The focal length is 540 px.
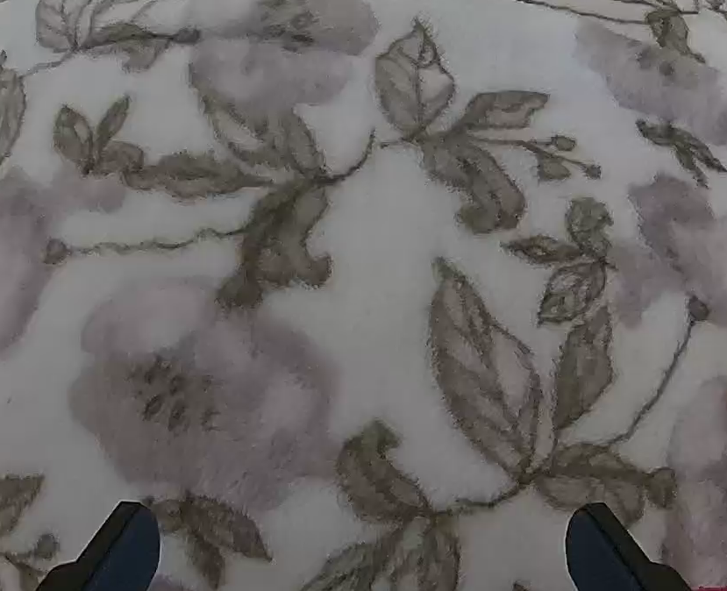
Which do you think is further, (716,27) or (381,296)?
(716,27)

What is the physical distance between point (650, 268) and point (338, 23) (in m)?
0.128

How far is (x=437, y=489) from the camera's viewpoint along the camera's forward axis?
0.129 m

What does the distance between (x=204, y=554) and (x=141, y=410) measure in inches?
1.63

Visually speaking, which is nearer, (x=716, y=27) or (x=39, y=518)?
(x=39, y=518)

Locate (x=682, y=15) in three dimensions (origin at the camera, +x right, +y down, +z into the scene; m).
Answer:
(0.140, -0.130, 0.186)

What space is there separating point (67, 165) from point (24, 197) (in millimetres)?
18

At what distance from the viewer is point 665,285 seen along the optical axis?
5.82 inches

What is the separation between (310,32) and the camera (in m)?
0.167

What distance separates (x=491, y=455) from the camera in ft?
0.434

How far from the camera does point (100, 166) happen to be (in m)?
0.154

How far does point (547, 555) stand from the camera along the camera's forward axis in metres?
0.125

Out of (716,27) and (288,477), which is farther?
(716,27)

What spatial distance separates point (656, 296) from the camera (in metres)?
0.147

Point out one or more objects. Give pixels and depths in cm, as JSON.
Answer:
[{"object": "floral blanket", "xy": [274, 197], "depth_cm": 15.1}]

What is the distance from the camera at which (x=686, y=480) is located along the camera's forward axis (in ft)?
0.429

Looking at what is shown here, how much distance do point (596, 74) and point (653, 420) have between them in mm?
114

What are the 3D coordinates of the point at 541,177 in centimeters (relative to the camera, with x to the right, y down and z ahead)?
(5.4, -3.7, 15.6)
